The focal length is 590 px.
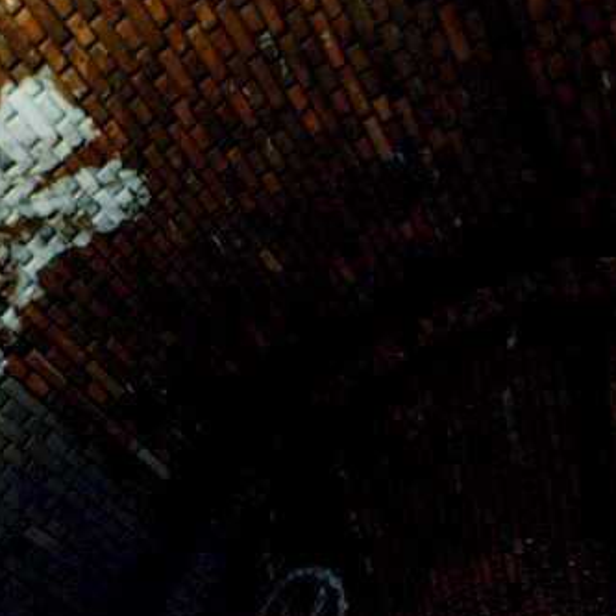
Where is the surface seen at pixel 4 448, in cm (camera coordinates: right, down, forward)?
(-162, 76, 290)

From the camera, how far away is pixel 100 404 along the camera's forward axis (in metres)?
3.33

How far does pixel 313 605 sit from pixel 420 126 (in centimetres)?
363

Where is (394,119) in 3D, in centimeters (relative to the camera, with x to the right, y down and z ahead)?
(46, -104, 363)

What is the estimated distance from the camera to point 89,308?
3.28 m

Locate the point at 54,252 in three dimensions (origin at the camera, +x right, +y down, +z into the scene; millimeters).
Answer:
(-1399, -291, 3129)

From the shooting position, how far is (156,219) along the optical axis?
11.4 feet

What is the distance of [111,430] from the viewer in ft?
11.1

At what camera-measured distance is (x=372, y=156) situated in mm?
3757

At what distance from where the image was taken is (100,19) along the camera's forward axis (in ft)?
9.97

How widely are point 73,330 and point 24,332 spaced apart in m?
0.28

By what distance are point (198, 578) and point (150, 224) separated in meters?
2.24

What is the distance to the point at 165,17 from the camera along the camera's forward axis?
10.3 feet

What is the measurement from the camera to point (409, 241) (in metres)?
4.11

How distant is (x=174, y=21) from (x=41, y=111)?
2.72 feet

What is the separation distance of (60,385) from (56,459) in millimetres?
423

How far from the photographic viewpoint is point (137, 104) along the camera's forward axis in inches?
128
